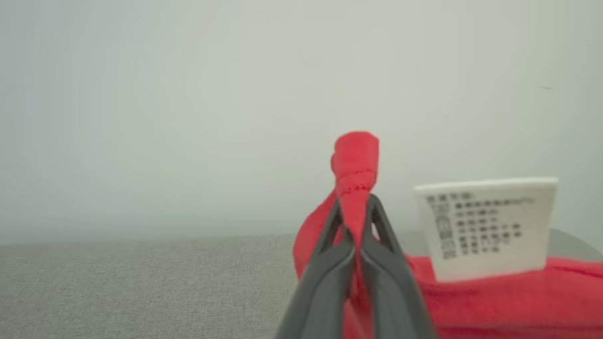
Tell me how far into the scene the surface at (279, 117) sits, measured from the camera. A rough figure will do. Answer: 0.48 metres
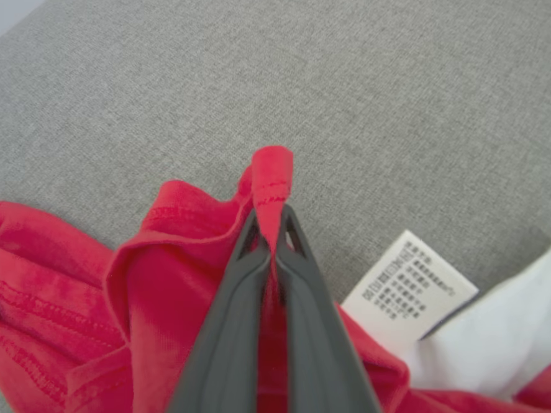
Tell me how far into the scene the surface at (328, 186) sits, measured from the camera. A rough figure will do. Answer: 0.13 metres
